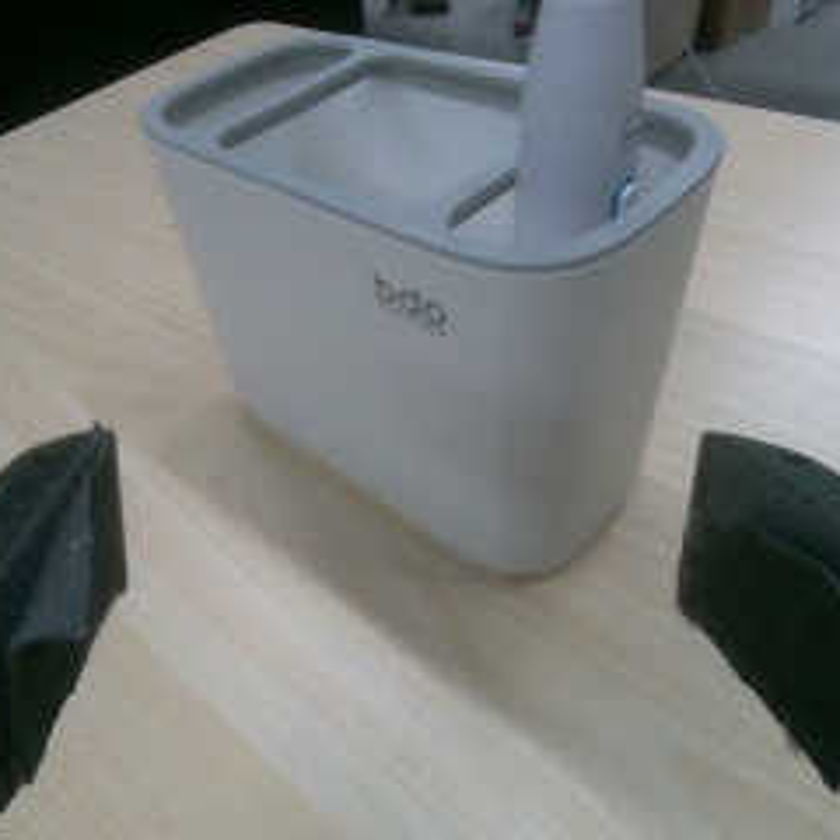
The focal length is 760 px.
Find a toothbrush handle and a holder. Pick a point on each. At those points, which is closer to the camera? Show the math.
Toothbrush handle: at (579, 106), depth ≈ 14.2 cm
Holder: at (432, 351), depth ≈ 17.1 cm
Compare the depths: 14.2 < 17.1
Closer: toothbrush handle
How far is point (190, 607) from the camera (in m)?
0.23
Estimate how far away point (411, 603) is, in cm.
22.2
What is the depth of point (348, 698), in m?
0.20
